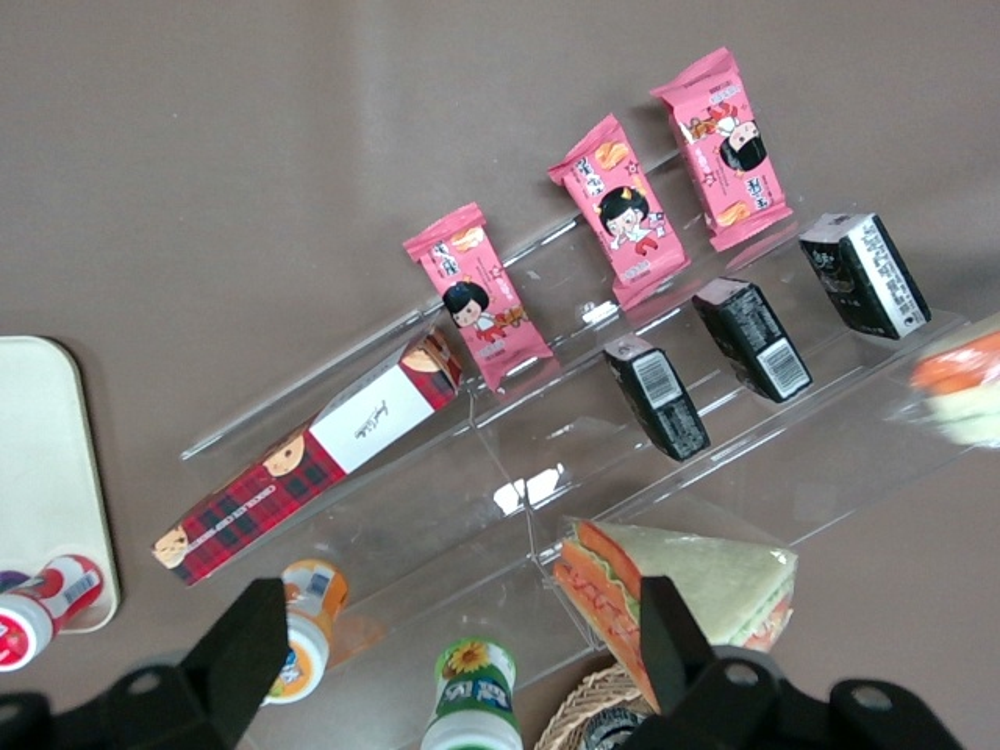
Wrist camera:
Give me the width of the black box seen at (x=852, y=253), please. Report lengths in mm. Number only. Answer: 49
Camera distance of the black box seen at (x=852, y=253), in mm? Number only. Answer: 340
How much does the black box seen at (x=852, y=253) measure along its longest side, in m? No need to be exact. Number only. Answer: 0.08
